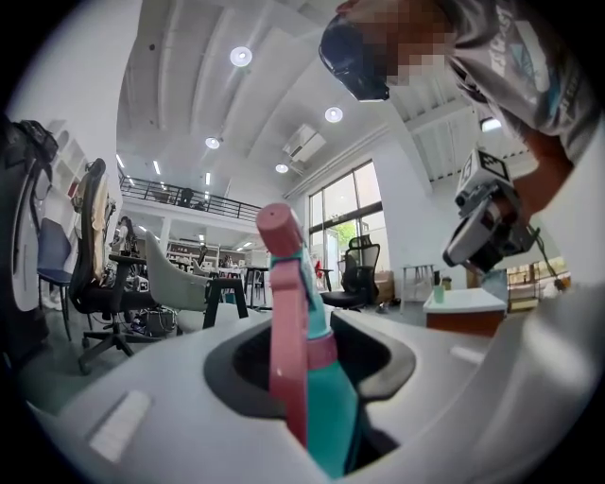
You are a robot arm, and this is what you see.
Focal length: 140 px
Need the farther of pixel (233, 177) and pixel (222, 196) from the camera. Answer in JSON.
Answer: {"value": "pixel (222, 196)"}
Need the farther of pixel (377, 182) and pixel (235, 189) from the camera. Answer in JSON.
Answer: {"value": "pixel (235, 189)"}
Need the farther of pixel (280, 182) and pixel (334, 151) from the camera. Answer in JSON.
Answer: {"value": "pixel (280, 182)"}
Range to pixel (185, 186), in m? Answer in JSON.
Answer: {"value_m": 6.87}
